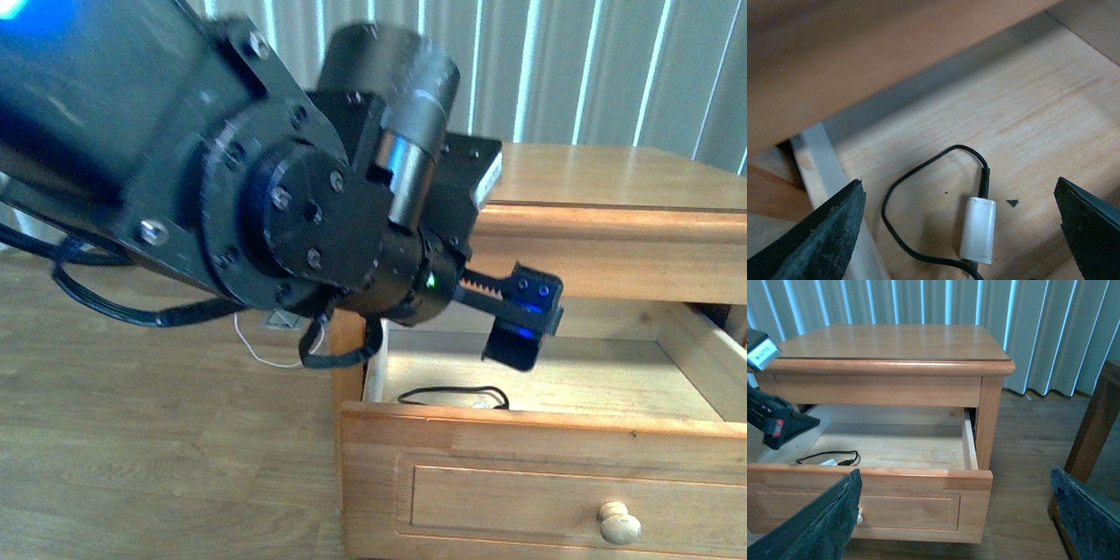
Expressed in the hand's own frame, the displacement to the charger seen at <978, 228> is 2.6 centimeters to the right, 7.7 centimeters down and 4.4 centimeters forward.
